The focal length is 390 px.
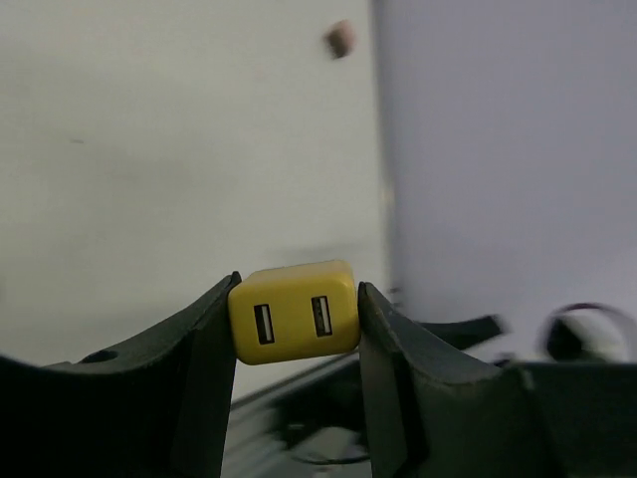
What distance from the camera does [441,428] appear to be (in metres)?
0.06

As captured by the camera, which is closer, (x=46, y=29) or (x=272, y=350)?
(x=272, y=350)

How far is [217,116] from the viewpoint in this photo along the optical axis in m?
0.45

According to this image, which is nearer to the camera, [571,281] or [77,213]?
[77,213]

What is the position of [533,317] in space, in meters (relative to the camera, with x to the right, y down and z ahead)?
(0.365, 0.127, 0.650)

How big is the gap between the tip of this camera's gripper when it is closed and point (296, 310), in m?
0.03

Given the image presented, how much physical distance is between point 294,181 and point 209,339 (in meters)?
0.46

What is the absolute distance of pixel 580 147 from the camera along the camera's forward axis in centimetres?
59.1

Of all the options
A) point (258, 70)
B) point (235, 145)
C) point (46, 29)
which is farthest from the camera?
point (258, 70)

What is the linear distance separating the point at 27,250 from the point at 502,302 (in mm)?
679

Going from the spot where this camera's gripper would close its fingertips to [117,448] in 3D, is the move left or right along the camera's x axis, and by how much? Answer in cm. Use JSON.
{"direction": "left", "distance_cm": 2.5}

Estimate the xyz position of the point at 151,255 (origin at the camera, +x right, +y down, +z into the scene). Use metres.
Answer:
(-0.163, 0.014, 0.384)

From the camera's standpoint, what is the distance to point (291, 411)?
50.7 cm

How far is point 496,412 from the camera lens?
41mm

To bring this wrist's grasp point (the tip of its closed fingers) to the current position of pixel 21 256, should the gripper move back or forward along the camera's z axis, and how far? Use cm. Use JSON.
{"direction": "forward", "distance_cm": 15.4}

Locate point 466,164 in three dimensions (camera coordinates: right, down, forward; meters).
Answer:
(0.272, -0.140, 0.708)

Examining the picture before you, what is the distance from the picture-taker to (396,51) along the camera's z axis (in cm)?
78.4

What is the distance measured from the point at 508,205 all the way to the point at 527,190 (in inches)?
1.50

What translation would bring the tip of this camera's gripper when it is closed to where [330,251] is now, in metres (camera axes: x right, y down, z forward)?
(0.027, -0.003, 0.446)

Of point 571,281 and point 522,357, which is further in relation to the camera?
point 522,357

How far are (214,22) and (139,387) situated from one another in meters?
0.49

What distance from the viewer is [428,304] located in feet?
2.55

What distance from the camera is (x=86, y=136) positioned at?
0.34m

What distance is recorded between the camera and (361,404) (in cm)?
52.1

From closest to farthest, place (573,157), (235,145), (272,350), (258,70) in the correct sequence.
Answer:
(272,350), (235,145), (258,70), (573,157)

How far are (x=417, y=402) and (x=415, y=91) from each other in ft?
2.60

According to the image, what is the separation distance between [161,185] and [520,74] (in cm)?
59.3
